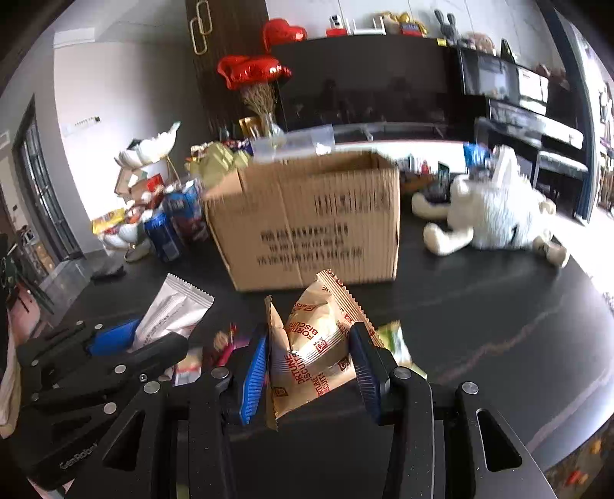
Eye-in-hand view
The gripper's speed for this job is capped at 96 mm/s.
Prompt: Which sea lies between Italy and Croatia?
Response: The Adriatic Sea

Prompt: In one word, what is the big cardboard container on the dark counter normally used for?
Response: Storage

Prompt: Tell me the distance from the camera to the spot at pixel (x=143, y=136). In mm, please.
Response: 1949 millimetres.

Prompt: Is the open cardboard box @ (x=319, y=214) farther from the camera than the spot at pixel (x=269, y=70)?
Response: No.

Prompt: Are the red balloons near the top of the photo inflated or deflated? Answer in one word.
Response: Inflated

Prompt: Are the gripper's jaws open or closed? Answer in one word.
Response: Open

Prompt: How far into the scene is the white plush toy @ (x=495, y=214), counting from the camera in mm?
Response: 288 millimetres.

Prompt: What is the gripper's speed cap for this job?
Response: The gripper's speed is capped at 96 mm/s.

